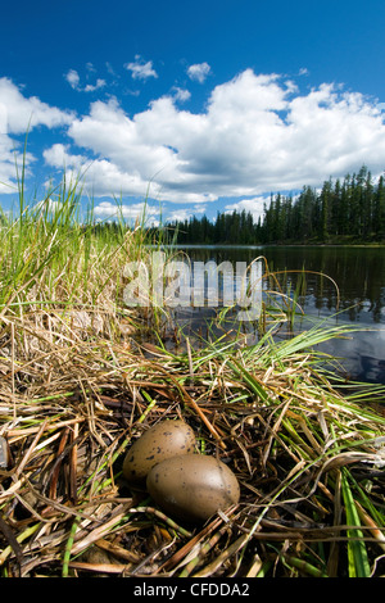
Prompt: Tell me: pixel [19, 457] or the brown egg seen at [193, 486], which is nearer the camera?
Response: The brown egg seen at [193, 486]

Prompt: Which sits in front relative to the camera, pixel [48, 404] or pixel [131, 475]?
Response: Pixel [131, 475]

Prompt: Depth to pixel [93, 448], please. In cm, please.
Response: Roughly 36.4 centimetres

